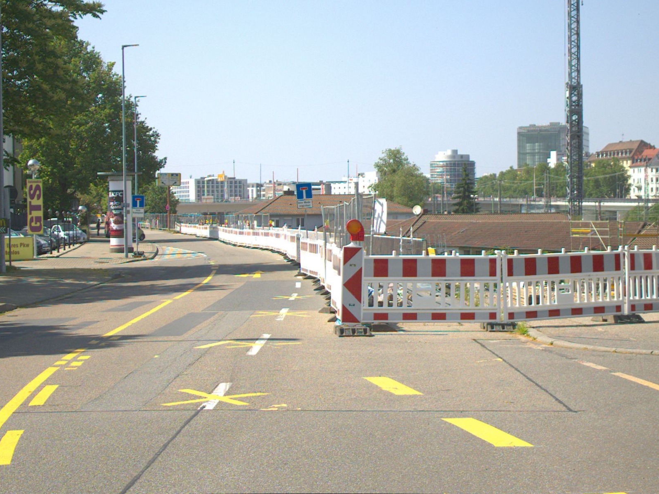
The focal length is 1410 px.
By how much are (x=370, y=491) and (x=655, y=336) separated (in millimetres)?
10875

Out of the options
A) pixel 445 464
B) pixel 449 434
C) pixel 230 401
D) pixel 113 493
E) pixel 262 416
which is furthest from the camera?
pixel 230 401

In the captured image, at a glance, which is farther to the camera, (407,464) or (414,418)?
(414,418)

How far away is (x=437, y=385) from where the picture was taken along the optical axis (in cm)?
1310

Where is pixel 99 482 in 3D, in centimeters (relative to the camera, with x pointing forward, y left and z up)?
(816, 133, -136)

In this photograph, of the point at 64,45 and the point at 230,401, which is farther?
the point at 64,45

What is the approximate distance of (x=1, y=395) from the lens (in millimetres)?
12647

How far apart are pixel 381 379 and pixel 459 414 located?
240 cm

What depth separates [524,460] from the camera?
885 centimetres

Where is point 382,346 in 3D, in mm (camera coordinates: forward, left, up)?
(17196, -641, -1207)

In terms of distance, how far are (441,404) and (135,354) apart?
18.7 ft

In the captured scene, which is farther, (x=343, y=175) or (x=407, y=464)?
(x=343, y=175)

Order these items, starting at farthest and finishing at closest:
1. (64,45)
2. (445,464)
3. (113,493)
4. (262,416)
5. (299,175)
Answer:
(299,175), (64,45), (262,416), (445,464), (113,493)

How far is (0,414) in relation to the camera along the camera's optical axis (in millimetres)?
11251

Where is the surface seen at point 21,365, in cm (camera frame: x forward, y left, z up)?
(1551, 339, -130)

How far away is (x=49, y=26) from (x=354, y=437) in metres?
38.3

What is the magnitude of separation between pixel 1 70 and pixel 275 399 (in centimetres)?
3665

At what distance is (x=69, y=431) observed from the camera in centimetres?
1017

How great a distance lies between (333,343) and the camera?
1768cm

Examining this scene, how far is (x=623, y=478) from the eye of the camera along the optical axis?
26.9 ft

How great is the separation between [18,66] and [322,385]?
3544 centimetres

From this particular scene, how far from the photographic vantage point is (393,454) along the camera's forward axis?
9032 millimetres

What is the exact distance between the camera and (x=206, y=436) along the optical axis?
391 inches
